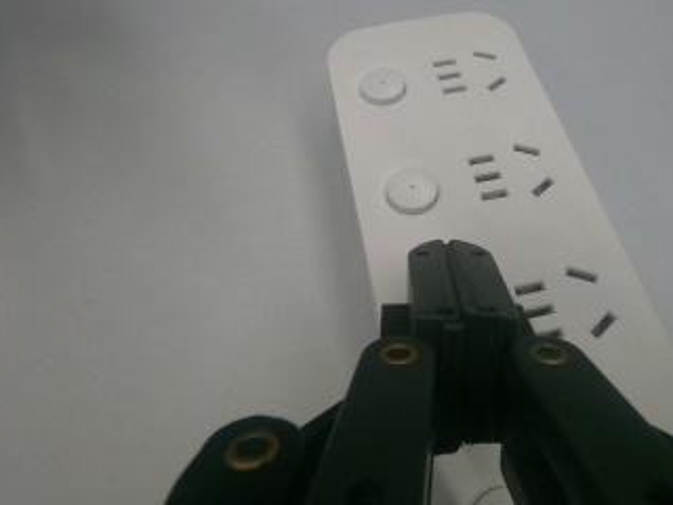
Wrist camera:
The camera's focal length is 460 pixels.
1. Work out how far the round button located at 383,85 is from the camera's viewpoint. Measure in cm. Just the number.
14.9
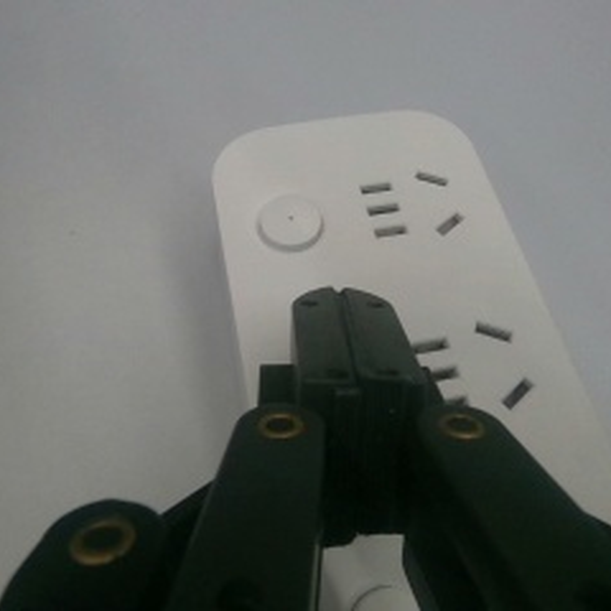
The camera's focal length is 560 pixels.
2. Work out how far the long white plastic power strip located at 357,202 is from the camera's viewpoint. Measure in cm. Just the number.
13.3
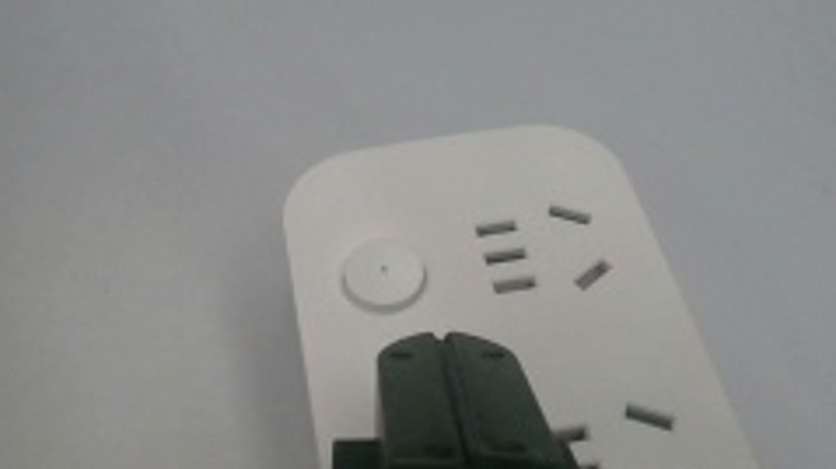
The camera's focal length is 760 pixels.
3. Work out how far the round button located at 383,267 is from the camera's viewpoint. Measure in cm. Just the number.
13.8
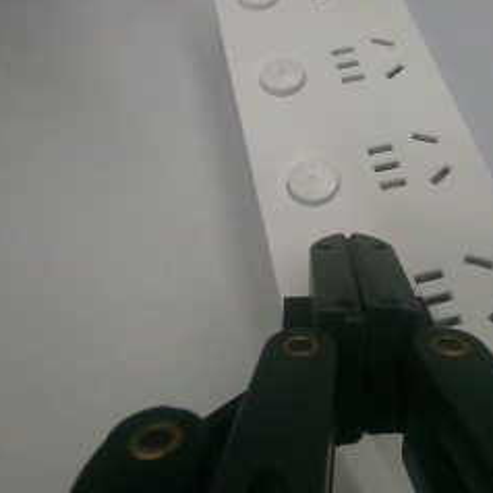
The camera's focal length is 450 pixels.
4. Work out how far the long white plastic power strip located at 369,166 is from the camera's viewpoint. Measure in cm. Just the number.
13.3
